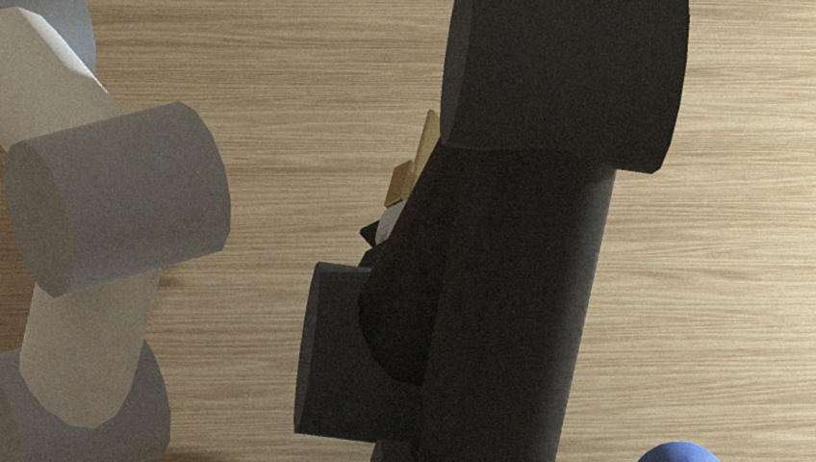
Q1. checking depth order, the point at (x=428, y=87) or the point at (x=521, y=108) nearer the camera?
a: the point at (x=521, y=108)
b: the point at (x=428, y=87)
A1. a

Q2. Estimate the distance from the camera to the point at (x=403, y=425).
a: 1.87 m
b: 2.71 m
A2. a

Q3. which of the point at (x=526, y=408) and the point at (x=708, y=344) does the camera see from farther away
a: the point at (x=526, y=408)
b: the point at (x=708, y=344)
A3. b

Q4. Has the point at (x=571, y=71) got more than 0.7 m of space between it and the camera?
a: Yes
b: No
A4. a

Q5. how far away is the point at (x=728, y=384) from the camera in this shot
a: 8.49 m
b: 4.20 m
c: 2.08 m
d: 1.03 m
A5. c

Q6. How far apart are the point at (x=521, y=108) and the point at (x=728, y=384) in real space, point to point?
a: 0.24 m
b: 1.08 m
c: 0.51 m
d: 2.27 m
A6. c

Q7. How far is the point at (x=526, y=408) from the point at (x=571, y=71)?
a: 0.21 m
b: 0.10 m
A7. a

